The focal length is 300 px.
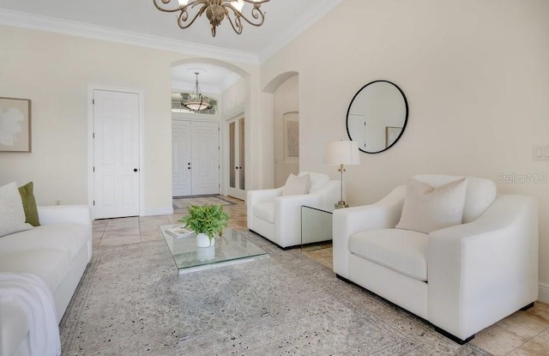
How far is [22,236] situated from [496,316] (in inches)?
122

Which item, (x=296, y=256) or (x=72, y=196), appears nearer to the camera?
(x=296, y=256)

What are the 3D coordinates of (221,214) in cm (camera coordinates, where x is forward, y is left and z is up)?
(220, 39, -27)

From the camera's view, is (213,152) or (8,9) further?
(213,152)

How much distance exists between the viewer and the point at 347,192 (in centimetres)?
386

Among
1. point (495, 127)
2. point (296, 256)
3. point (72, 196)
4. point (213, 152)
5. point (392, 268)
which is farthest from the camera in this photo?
point (213, 152)

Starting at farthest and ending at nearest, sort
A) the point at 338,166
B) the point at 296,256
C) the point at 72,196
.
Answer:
the point at 72,196 → the point at 338,166 → the point at 296,256

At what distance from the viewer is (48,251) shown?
1838mm

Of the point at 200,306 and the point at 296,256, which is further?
the point at 296,256

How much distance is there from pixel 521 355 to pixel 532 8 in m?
2.29

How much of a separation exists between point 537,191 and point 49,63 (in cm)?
632

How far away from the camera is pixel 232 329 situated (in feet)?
5.80

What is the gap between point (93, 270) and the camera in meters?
2.70

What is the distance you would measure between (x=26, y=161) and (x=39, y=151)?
0.23 m

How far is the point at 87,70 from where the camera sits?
4922mm

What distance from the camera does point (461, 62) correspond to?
2.55 metres

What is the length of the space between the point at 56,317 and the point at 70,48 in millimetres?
4905

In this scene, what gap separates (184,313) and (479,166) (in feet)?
8.37

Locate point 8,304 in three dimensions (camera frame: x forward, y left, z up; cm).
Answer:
(120, 108, -52)

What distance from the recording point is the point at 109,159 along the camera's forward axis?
16.8 ft

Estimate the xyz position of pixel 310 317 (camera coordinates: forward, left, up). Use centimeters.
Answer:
(188, -23, -89)

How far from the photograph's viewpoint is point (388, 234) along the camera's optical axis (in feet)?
7.13

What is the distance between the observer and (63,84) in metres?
4.78
